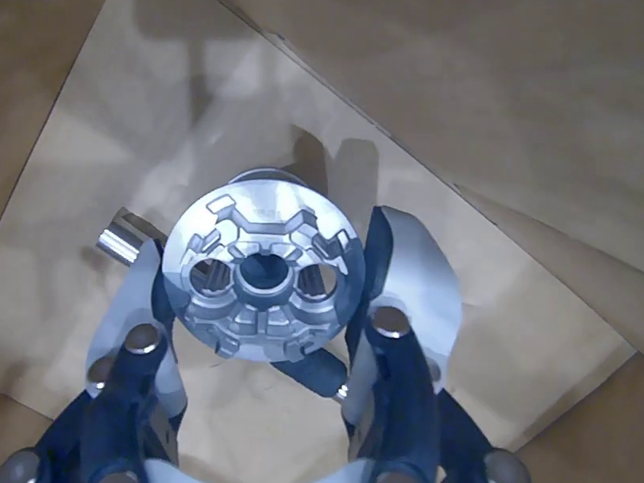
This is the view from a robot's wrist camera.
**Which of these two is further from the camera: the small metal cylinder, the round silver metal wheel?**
The small metal cylinder

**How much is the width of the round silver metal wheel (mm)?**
54mm

